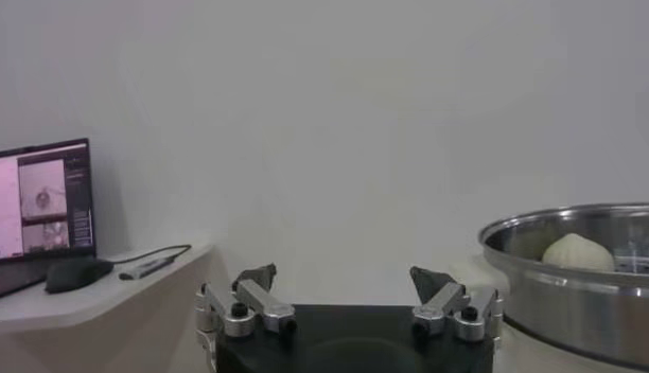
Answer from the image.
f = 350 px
Prompt: Say whether pixel (433, 111) is located less than 370 mm from the camera that shot this. (yes/no)
Response: no

Prompt: From this vantage point, how far off is pixel (485, 16)?
Response: around 632 mm

Prompt: How far do you reckon pixel (29, 165) is from pixel (573, 345)?
Response: around 974 mm

Prompt: Pixel (299, 78) vs pixel (573, 345): is the first one farther from the camera? (yes/no)
Response: yes

Prompt: Tell me the distance between pixel (433, 111) and pixel (299, 78).
Response: around 270 mm

